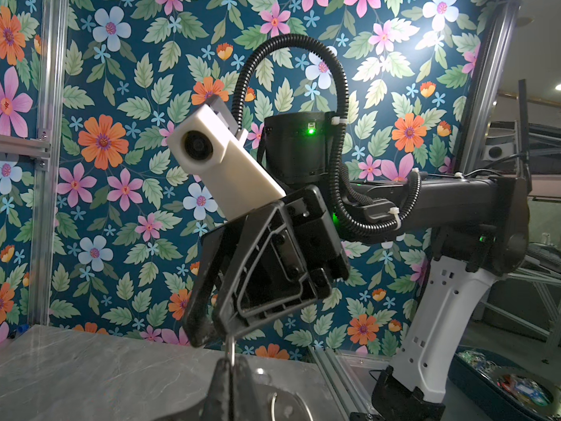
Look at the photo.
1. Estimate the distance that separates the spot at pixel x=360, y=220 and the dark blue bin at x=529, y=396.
0.743 m or so.
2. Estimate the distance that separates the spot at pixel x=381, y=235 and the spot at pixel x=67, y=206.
0.688 m or so.
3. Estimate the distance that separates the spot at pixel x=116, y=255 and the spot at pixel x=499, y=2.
1.048 m or so.
